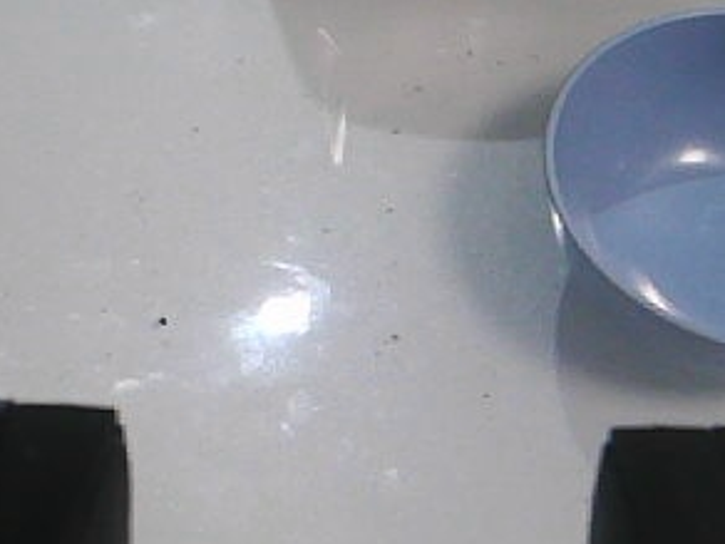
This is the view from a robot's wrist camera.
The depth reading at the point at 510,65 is 474 mm.
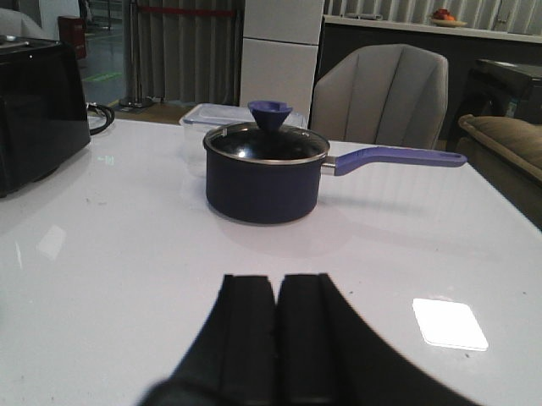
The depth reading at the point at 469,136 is 1663 mm.
